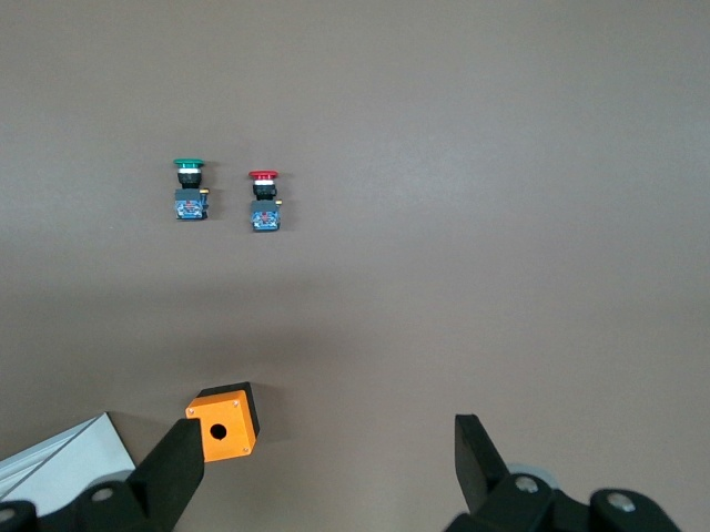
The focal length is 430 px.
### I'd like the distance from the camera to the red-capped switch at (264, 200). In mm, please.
Around 564 millimetres.

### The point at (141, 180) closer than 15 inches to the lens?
Nope.

